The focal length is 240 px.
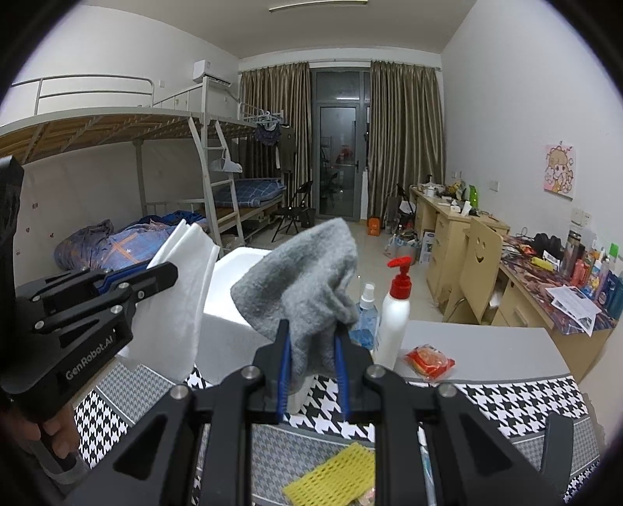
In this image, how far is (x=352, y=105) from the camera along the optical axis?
123.28 inches

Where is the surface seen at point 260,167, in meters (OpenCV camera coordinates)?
(-0.857, -1.614, 3.675)

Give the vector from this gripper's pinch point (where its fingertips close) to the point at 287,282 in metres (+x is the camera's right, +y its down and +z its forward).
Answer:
(-0.014, -0.027, -0.002)

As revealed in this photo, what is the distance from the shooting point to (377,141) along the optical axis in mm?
3129

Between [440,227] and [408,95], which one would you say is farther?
[408,95]

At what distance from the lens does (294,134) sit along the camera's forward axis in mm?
3265

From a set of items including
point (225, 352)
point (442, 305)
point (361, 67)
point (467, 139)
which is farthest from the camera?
point (361, 67)

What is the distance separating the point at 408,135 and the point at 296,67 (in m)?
2.09

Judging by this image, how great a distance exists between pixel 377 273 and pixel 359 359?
2272 millimetres

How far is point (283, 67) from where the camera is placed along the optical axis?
2.88 metres

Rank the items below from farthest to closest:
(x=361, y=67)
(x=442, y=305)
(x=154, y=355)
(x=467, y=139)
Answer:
(x=361, y=67) → (x=467, y=139) → (x=442, y=305) → (x=154, y=355)

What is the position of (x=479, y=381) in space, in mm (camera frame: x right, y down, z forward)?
(285, 198, 296)

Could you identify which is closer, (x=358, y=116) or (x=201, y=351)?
(x=201, y=351)

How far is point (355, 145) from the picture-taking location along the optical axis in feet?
11.16

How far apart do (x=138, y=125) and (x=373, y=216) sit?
128.68 inches

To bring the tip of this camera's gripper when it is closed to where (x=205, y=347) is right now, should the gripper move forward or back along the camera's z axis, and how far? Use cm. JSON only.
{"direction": "forward", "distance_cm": 13.7}

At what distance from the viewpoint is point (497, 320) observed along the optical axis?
75.6 centimetres

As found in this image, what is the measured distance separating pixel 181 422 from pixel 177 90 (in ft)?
11.16

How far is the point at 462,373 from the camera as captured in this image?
0.32 m

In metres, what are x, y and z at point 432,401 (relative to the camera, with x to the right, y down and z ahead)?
(0.040, 0.045, 0.062)

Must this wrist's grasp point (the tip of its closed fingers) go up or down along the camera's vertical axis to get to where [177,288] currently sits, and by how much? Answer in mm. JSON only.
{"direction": "up", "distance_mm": 19}

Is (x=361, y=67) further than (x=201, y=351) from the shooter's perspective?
Yes

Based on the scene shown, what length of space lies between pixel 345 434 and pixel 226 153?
2.10 m

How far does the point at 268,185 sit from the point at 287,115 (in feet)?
4.00

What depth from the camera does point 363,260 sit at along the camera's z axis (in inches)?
99.32

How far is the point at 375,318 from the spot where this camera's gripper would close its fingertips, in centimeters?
26.6

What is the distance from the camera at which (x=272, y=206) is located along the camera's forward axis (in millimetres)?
3465
